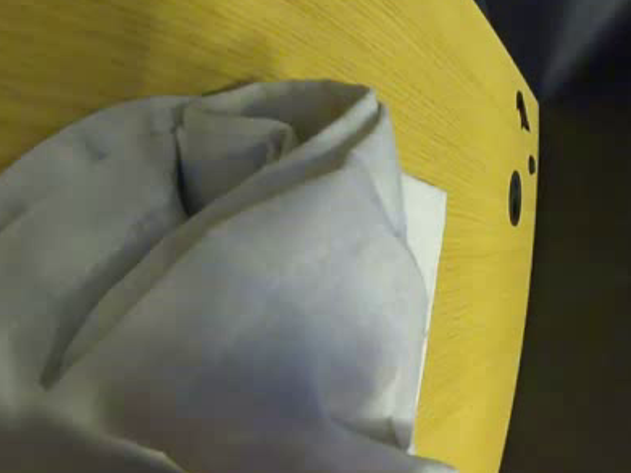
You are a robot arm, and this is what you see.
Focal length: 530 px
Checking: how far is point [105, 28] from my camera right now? Looks like 101 mm.
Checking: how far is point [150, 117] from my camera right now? Looks like 110 mm.
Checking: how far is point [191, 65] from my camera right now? Looks like 123 mm.
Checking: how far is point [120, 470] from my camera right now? Looks like 93 mm.
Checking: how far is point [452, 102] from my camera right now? Looks like 293 mm.
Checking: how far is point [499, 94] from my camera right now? Looks like 397 mm.
